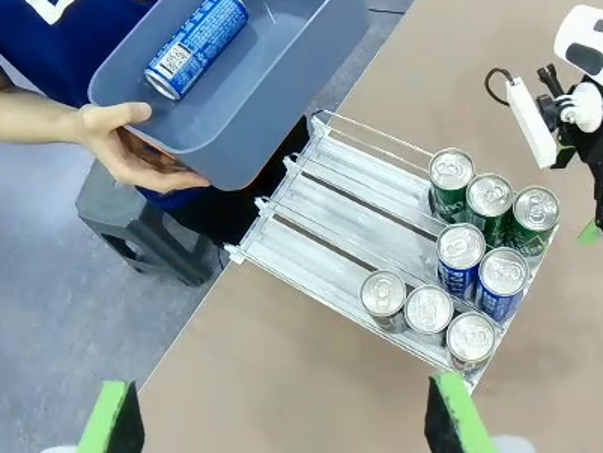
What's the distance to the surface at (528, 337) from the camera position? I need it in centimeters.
62.6 cm
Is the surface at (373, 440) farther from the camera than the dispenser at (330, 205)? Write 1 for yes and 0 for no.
0
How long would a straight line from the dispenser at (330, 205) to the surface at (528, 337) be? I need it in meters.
0.324 m
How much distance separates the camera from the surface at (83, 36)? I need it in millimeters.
591 mm
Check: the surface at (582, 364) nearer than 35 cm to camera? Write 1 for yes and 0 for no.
0
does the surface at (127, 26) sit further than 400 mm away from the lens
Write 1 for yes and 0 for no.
1
